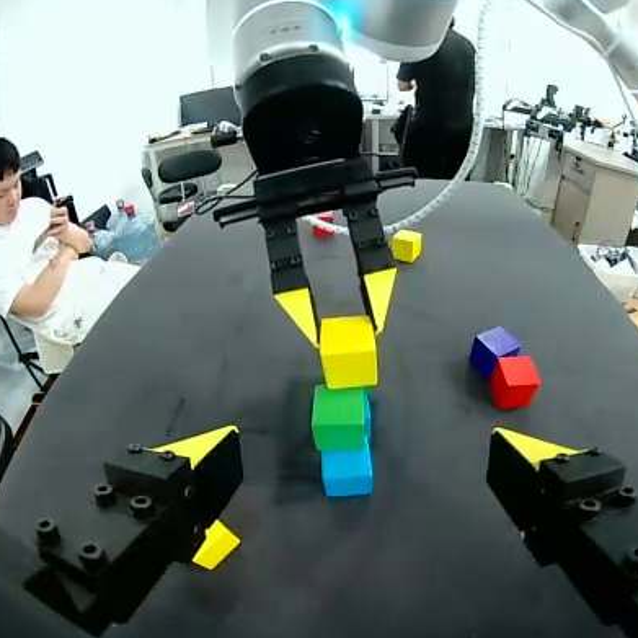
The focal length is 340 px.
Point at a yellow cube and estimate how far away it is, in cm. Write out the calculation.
Pixel: (345, 340)
Opposite edges: (345, 317), (351, 386)
Apparent size = √((351 − 345)² + (386 − 317)²) = 69 px
Actual size ≈ 4.1 cm
Depth = focal length × actual size / apparent size = 340 × 4.1 / 69 = 20.2 cm
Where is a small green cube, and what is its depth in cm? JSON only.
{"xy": [338, 413], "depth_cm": 18.9}
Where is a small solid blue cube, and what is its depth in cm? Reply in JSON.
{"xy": [495, 345], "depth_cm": 27.3}
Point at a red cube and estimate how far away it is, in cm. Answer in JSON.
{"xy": [516, 377], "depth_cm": 24.3}
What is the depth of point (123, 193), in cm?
207.9
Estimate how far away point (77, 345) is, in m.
0.81
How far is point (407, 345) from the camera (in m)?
0.32
